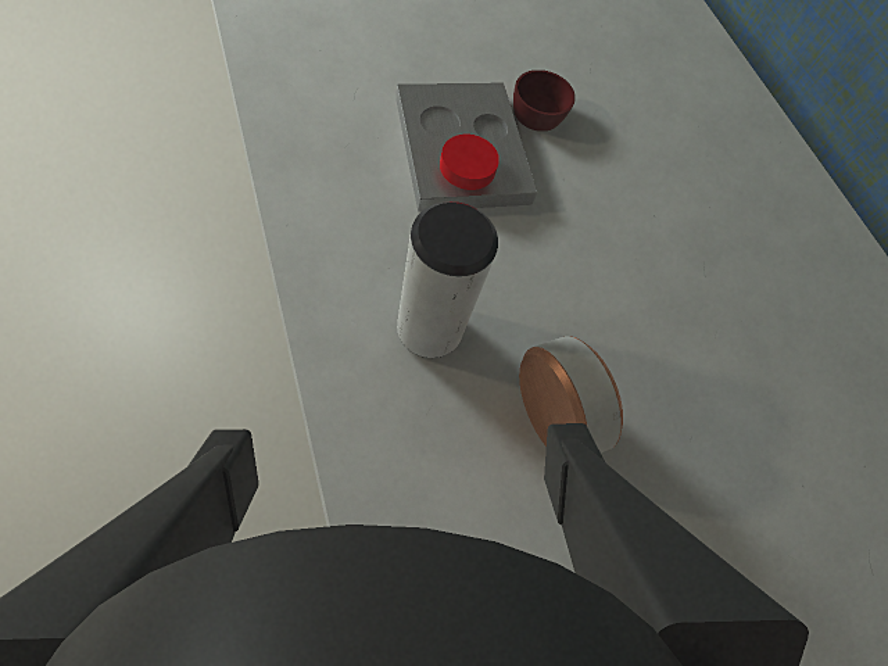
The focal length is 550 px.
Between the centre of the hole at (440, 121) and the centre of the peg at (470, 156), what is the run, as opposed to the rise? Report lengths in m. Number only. 0.059
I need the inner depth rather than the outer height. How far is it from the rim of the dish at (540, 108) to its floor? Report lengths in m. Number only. 0.023
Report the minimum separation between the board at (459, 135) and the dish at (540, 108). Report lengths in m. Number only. 0.005
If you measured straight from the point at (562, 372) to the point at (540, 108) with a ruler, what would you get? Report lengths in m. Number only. 0.332
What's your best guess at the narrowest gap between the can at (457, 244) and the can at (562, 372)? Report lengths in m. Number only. 0.047
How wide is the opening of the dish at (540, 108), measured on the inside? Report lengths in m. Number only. 0.056
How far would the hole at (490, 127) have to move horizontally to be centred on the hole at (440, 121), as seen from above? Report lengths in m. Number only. 0.049
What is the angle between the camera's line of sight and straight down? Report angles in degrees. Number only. 26
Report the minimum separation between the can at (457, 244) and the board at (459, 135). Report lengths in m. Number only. 0.090
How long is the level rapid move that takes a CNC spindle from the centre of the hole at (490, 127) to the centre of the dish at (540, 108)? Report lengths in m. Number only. 0.071
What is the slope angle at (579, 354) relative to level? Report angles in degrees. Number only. 26
